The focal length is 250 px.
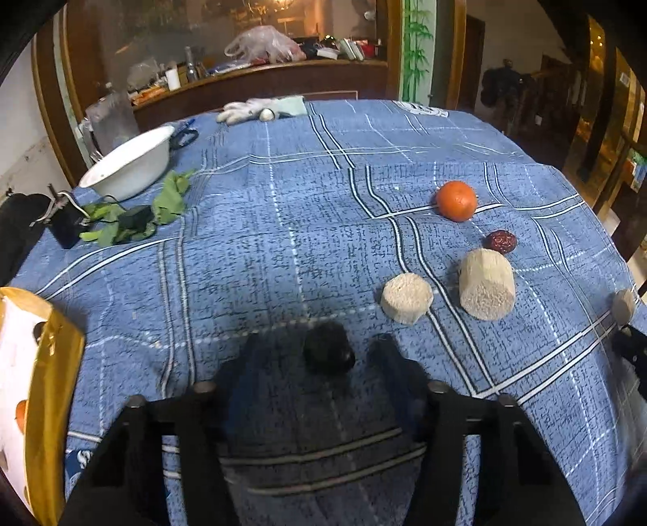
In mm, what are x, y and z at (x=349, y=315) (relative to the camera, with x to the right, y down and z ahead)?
(16, 23, 137)

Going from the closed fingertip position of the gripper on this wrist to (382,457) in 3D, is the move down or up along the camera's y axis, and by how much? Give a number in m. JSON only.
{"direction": "down", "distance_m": 0.049}

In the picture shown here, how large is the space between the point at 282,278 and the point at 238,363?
0.063 meters

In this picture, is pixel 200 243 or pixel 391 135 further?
pixel 391 135

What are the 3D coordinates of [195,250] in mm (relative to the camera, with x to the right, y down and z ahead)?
(-78, -14, 142)

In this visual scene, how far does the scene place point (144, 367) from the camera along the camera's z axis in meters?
0.114

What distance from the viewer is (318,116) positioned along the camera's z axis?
0.352m

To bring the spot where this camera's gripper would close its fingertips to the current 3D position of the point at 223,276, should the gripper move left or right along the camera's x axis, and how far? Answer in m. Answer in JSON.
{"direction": "left", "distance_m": 0.057}

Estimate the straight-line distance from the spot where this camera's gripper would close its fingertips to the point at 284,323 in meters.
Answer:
0.021

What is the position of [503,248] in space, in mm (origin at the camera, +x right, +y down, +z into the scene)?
(143, -20, 157)

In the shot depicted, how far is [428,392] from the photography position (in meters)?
0.073

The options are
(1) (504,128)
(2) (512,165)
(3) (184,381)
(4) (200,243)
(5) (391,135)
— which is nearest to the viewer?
(3) (184,381)

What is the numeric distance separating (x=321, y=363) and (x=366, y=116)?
0.396 meters

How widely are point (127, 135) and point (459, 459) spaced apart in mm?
503

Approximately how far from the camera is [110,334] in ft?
0.412

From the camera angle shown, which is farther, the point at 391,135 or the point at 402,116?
the point at 402,116

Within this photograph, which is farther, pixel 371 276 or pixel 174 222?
pixel 174 222

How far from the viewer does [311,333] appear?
0.117 m

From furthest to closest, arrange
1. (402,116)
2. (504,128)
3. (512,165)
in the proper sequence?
(504,128)
(402,116)
(512,165)

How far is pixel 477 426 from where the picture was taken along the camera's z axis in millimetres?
60

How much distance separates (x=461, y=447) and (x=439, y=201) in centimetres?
18.4

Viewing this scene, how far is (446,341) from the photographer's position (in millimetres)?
123

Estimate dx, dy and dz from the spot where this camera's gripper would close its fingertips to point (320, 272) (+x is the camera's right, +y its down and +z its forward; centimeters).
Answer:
(0.0, -3.5, 1.8)

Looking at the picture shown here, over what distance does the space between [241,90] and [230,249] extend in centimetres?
72.5

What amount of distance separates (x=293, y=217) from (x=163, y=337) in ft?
0.408

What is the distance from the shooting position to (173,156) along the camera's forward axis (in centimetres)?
30.1

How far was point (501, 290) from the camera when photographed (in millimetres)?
112
